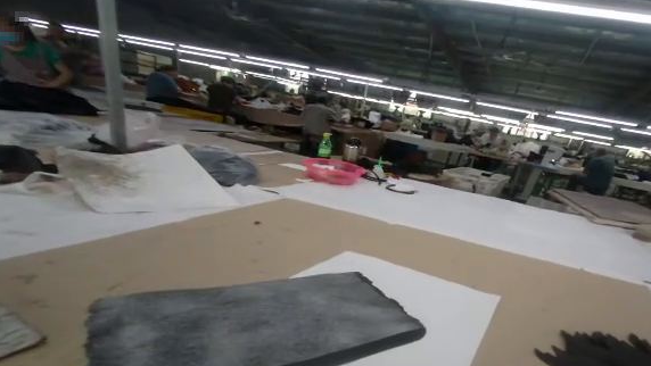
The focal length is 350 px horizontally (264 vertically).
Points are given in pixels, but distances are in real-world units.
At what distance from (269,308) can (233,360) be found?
5.17 inches

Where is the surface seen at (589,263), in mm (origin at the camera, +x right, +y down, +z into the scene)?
(819, 330, 905)

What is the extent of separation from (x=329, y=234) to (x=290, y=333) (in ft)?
1.580

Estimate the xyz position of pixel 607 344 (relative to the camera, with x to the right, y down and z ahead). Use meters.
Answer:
(0.502, 0.393, 0.483)

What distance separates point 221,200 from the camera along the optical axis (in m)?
1.212

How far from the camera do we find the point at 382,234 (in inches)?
41.02

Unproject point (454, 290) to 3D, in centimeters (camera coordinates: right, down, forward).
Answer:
(26.3, 30.2, 67.9)

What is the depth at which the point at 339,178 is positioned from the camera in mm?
1721

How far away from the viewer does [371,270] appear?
78.0 centimetres

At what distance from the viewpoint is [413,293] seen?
66.2 cm

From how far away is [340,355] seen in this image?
0.470m

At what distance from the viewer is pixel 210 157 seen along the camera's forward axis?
1.505 metres

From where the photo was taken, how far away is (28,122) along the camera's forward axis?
5.443ft

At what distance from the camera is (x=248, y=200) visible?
1.271 meters
